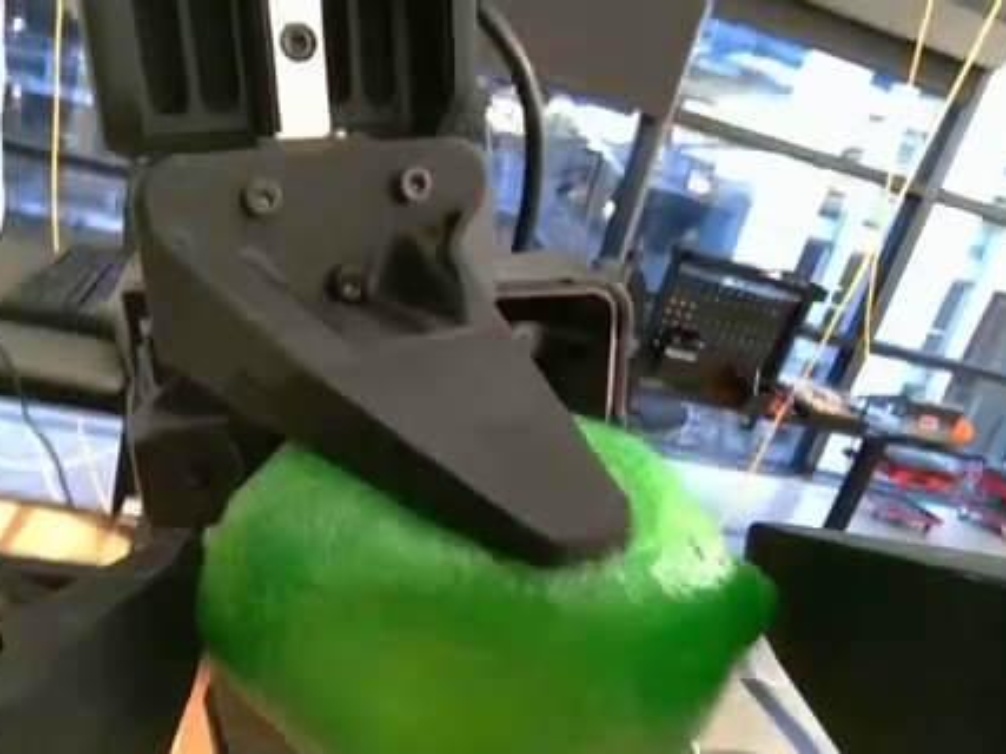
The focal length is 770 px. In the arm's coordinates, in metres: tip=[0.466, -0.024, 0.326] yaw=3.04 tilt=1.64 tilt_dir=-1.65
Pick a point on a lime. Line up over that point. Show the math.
Lime: at (467, 616)
Where the gripper would land: (486, 553)
Gap right in the picture ≈ -0.005 m
Gap up in the picture ≈ -0.026 m
Picture right, in the arm's axes = (cos(yaw), sin(yaw)) = (cos(3.04), sin(3.04)) = (-0.995, 0.101)
Picture up, in the arm's axes = (-sin(yaw), cos(yaw)) = (-0.101, -0.995)
Move = gap right × picture right + gap up × picture up = -0.005 × (-0.995, 0.101) + (-0.026) × (-0.101, -0.995) = (0.008, 0.025) m
Target = tip + move = (0.466, -0.024) + (0.008, 0.025) = (0.474, 0.001) m
Distance to move = √(0.008² + 0.025²) = 0.026 m
Already lined up (within 0.02 m)? 0.026 ≥ 0.02, so no
